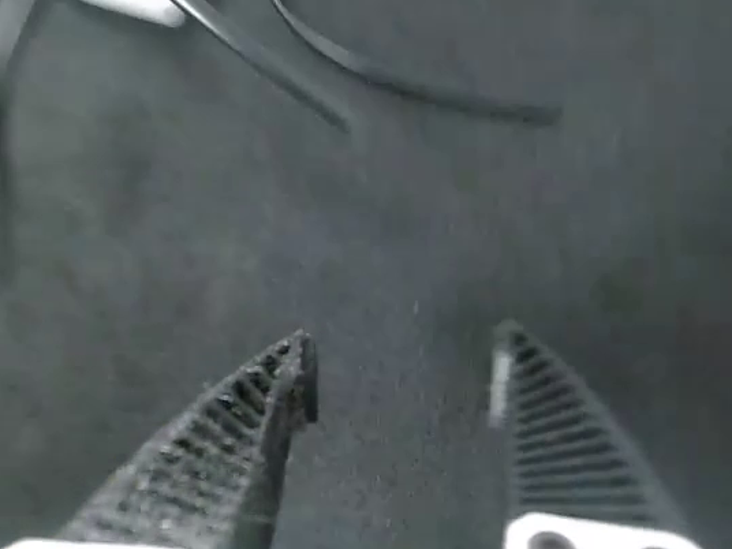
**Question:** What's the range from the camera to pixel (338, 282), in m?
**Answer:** Somewhere near 0.192 m.

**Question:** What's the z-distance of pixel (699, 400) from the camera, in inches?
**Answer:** It's roughly 7.2 in from the lens.

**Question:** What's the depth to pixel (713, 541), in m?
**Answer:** 0.175 m or so.

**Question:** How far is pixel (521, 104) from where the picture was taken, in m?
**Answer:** Looks like 0.200 m.

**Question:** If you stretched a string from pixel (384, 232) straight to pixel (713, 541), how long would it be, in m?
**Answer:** My estimate is 0.128 m.

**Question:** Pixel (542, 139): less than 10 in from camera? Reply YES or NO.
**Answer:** YES

